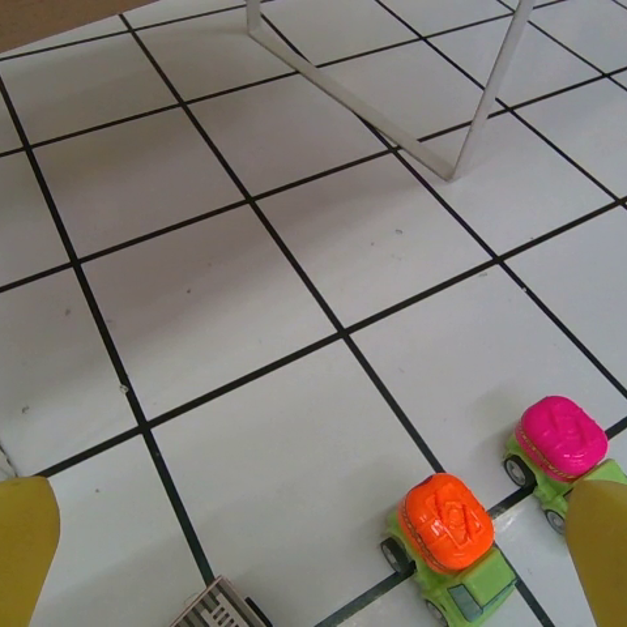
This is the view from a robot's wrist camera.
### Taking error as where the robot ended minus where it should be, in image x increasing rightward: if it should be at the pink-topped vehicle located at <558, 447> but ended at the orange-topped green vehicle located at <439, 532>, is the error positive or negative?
negative

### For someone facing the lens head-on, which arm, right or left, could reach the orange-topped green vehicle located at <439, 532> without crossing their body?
left

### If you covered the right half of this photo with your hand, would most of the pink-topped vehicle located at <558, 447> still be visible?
no

